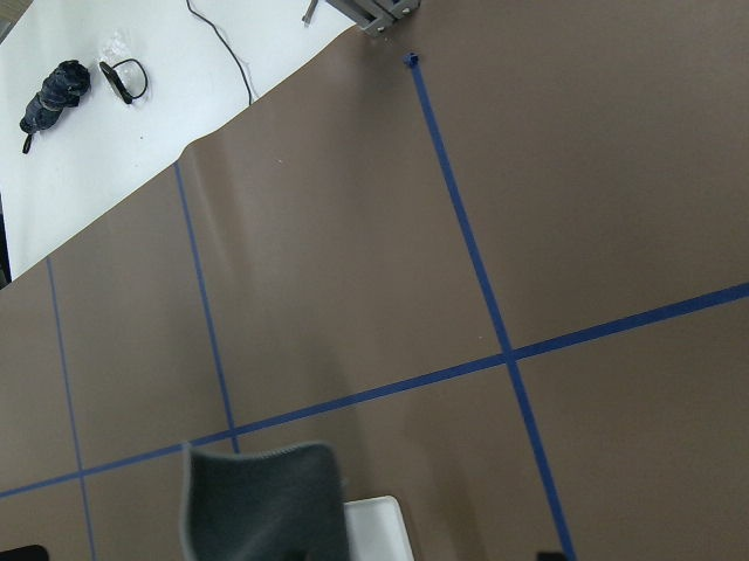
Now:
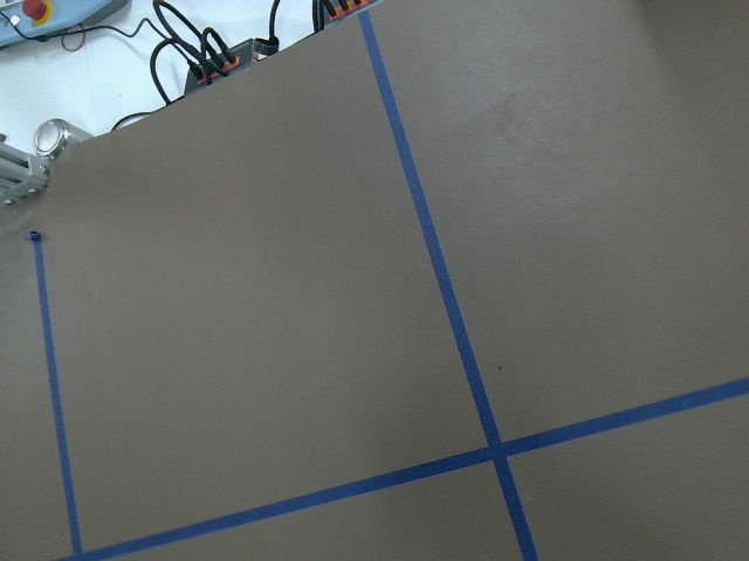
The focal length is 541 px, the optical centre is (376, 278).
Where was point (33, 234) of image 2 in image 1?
[412, 57]
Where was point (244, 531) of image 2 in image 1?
[717, 311]
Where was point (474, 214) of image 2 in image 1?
out of view
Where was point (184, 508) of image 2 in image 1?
[633, 296]
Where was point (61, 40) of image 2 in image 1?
out of view
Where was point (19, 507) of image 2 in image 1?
[434, 314]
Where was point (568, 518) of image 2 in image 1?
out of view
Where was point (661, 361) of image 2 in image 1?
out of view
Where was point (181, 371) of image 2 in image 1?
[613, 159]
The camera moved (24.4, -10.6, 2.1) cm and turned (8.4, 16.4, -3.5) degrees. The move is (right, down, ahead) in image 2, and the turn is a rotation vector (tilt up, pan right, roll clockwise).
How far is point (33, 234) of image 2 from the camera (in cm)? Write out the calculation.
Match in image 1: (412, 57)
Lens distortion: small
Without the rotation = (412, 57) rotated by (-8.4, -16.4, 3.5) degrees = (268, 140)
Shift in x = 268 − 33 = 235 px
Pixels from centre = 268 − 376 = -108 px
Depth = (focal length × move right − pixels from centre × move ahead) ÷ shift = (541 × 24.4 − (-108) × 2.1) ÷ 235 = (13200.4 − (-226.8)) ÷ 235 = 13427.2 ÷ 235 = 57.1 cm
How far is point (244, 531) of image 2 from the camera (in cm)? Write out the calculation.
Match in image 1: (717, 311)
Lens distortion: small
Without the rotation = (717, 311) rotated by (-8.4, -16.4, 3.5) degrees = (529, 398)
Shift in x = 529 − 244 = 285 px
Pixels from centre = 529 − 376 = 153 px
Depth = (focal length × move right − pixels from centre × move ahead) ÷ shift = (541 × 24.4 − 153 × 2.1) ÷ 285 = (13200.4 − 321.3) ÷ 285 = 12879.1 ÷ 285 = 45.2 cm
